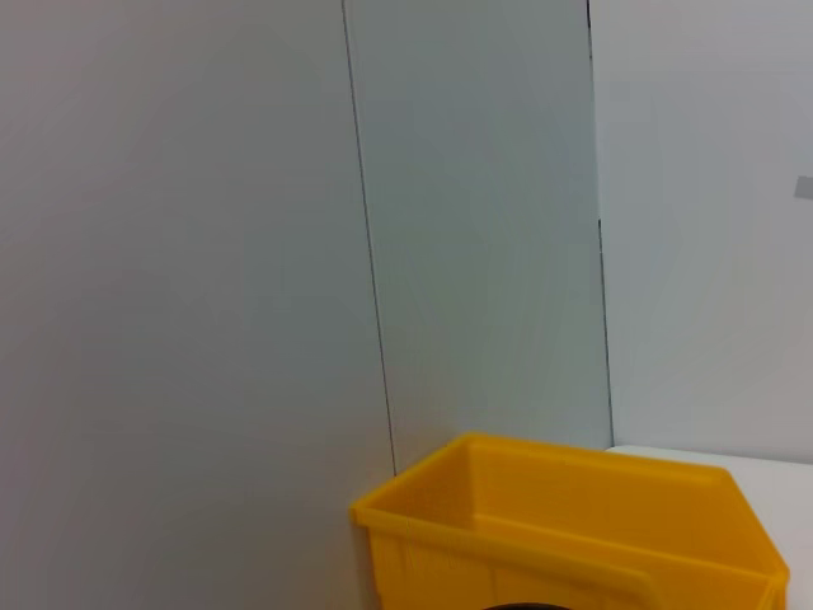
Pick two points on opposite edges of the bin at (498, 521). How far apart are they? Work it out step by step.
True span ≈ 23.6 cm
Edges: (355, 522), (757, 522)
Span in pixels = 757 - 355 = 402 px
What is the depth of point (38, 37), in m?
0.296
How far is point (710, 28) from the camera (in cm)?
70.6
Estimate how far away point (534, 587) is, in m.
0.402
